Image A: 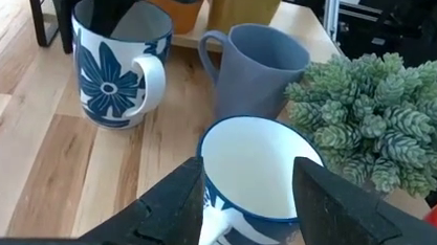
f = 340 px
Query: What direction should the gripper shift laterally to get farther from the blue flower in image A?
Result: Right.
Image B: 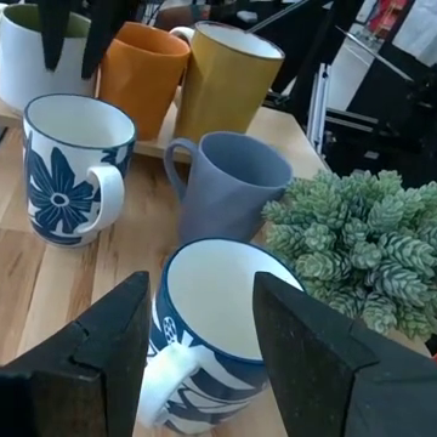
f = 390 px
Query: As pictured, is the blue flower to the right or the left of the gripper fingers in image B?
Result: Left.
